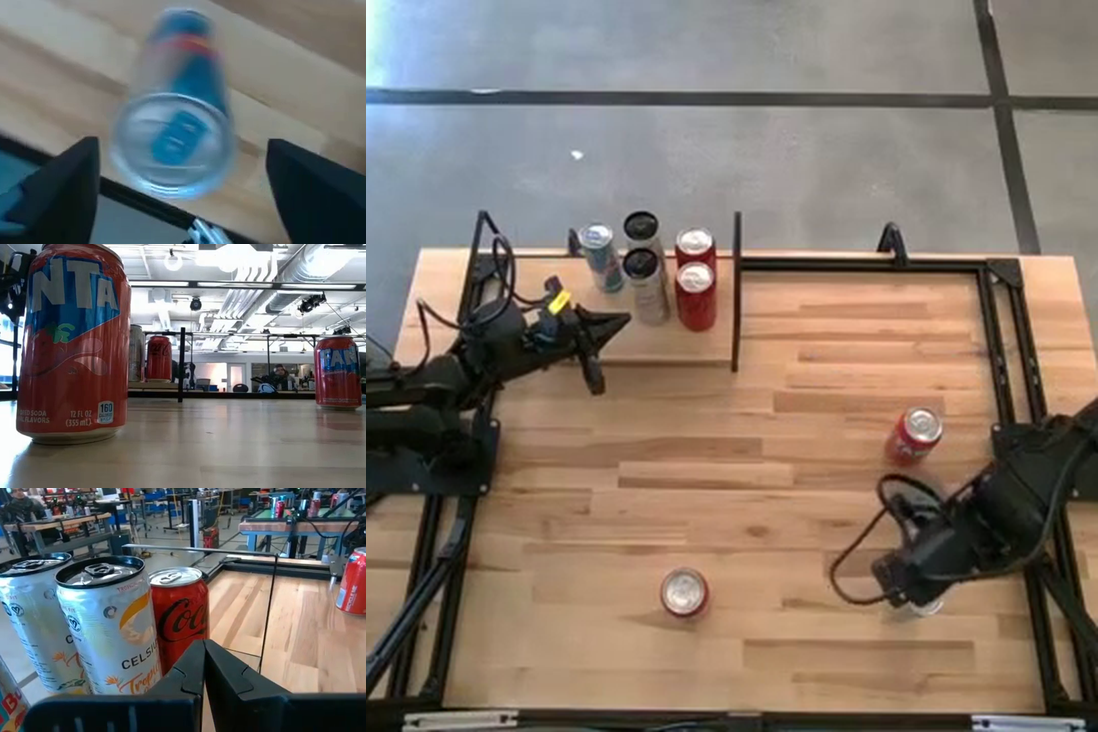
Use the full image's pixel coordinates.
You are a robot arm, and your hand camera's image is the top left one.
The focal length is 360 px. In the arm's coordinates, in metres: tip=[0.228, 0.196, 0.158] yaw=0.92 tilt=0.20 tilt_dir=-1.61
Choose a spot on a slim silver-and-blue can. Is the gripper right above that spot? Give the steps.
Slim silver-and-blue can: pixel (174, 106)
Spot straight below the gripper: (200, 85)
Offset right in the picture ≈ -0.009 m
Offset up in the picture ≈ -0.006 m
Picture right, in the arm's axes = (cos(yaw), sin(yaw)) = (cos(0.92), sin(0.92)) = (0.606, 0.796)
Picture up, in the arm's axes = (-sin(yaw), cos(yaw)) = (-0.796, 0.606)
Move = offset right × picture right + offset up × picture up = -0.009 × (0.606, 0.796) + (-0.006) × (-0.796, 0.606) = (-0.001, -0.011) m
New position = tip + move = (0.228, 0.196) + (-0.001, -0.011) = (0.227, 0.185) m
Length of the move = √((-0.001)² + (-0.011)²) = 0.011 m
Lined up (within 0.02 m)? 0.011 < 0.02, so yes
